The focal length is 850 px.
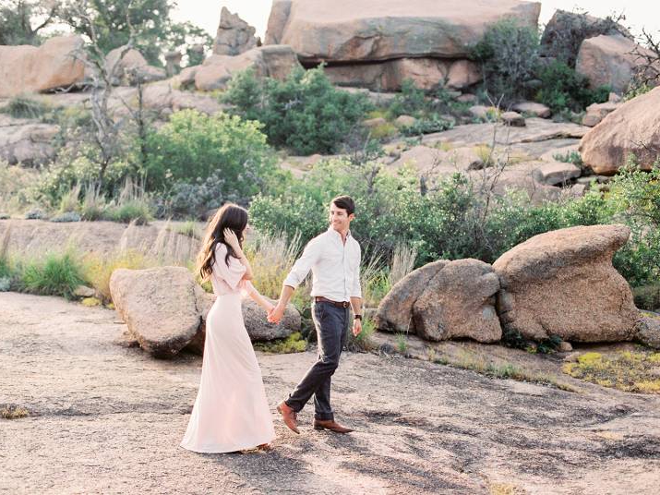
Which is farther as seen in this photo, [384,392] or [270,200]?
[270,200]

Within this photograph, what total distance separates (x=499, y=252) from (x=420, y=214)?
51.6 inches

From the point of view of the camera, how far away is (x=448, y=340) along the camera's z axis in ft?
32.4

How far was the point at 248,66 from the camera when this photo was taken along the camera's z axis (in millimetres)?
27269

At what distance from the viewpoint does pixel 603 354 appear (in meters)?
9.83

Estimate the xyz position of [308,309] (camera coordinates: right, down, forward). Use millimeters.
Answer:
(-238, 699, 9529)

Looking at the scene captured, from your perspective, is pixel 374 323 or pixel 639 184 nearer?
pixel 374 323

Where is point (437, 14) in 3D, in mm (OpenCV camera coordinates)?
(3742, -8148, 29748)

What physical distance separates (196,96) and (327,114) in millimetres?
4899

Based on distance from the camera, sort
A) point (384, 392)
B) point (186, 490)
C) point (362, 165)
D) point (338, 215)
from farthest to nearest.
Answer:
point (362, 165) → point (384, 392) → point (338, 215) → point (186, 490)

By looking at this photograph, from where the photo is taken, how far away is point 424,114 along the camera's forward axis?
2683cm

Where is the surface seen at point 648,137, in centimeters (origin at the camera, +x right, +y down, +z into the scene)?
(565, -196, 1514)

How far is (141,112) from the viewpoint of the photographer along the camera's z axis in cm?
1780

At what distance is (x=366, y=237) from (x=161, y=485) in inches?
320

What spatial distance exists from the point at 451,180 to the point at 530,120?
523 inches

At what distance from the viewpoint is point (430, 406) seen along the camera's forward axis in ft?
23.6

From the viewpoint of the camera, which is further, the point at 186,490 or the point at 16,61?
the point at 16,61

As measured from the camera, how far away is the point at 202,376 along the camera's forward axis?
5.53 m

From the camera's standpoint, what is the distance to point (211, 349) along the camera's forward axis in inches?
216

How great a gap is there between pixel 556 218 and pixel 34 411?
8737 mm

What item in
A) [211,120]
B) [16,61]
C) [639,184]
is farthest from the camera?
[16,61]

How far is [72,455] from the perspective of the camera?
5022mm

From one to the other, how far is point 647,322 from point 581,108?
17848mm
